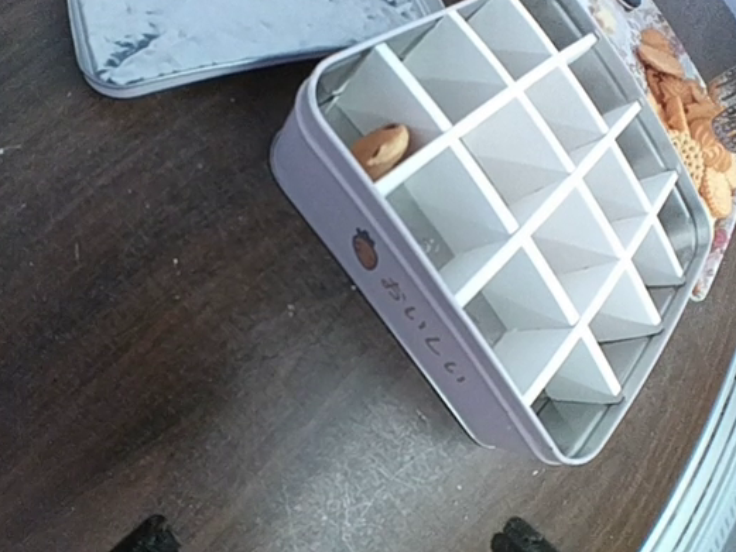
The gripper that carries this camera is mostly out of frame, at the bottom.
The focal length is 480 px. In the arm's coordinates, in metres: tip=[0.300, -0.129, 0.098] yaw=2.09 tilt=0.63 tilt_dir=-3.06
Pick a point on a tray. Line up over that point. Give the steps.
Tray: pixel (164, 19)
Spot straight below the gripper: (267, 465)
Error right in the picture ≈ -0.057 m
Error up in the picture ≈ 0.191 m
Picture right, in the arm's axes = (cos(yaw), sin(yaw)) = (cos(2.09), sin(2.09)) = (-0.496, 0.868)
Picture up, in the arm's axes = (-sin(yaw), cos(yaw)) = (-0.868, -0.496)
Move = error right × picture right + error up × picture up = -0.057 × (-0.496, 0.868) + 0.191 × (-0.868, -0.496) = (-0.138, -0.144) m
Goal = tip + move = (0.300, -0.129) + (-0.138, -0.144) = (0.162, -0.273) m
Length of the move = √((-0.138)² + (-0.144)²) = 0.199 m
Lined up to begin with (within 0.02 m)? 0.199 ≥ 0.02, so no
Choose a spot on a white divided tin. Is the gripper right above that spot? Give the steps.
White divided tin: pixel (531, 250)
Spot straight below the gripper: (267, 465)
Error right in the picture ≈ 0.090 m
Error up in the picture ≈ 0.082 m
Picture right, in the arm's axes = (cos(yaw), sin(yaw)) = (cos(2.09), sin(2.09)) = (-0.496, 0.868)
Picture up, in the arm's axes = (-sin(yaw), cos(yaw)) = (-0.868, -0.496)
Move = error right × picture right + error up × picture up = 0.090 × (-0.496, 0.868) + 0.082 × (-0.868, -0.496) = (-0.116, 0.037) m
Goal = tip + move = (0.300, -0.129) + (-0.116, 0.037) = (0.184, -0.092) m
Length of the move = √((-0.116)² + 0.037²) = 0.122 m
Lined up (within 0.02 m)? 0.122 ≥ 0.02, so no
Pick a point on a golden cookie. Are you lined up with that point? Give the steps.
Golden cookie: pixel (653, 57)
Spot straight below the gripper: (267, 465)
Error right in the picture ≈ 0.281 m
Error up in the picture ≈ 0.269 m
Picture right, in the arm's axes = (cos(yaw), sin(yaw)) = (cos(2.09), sin(2.09)) = (-0.496, 0.868)
Picture up, in the arm's axes = (-sin(yaw), cos(yaw)) = (-0.868, -0.496)
Move = error right × picture right + error up × picture up = 0.281 × (-0.496, 0.868) + 0.269 × (-0.868, -0.496) = (-0.373, 0.110) m
Goal = tip + move = (0.300, -0.129) + (-0.373, 0.110) = (-0.073, -0.019) m
Length of the move = √((-0.373)² + 0.110²) = 0.389 m
Lined up (within 0.02 m)? 0.389 ≥ 0.02, so no
